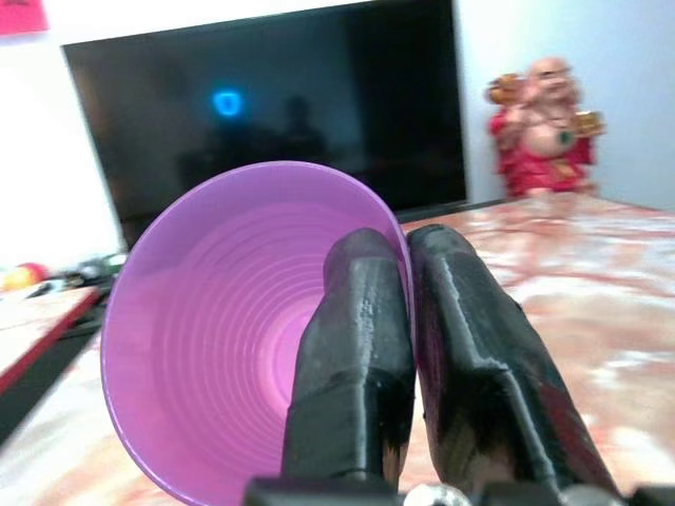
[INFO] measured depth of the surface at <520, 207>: 34.3 inches.
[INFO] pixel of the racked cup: Not in the image.
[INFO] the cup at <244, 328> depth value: 5.4 inches.
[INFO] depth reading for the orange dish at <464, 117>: No orange dish in this image.
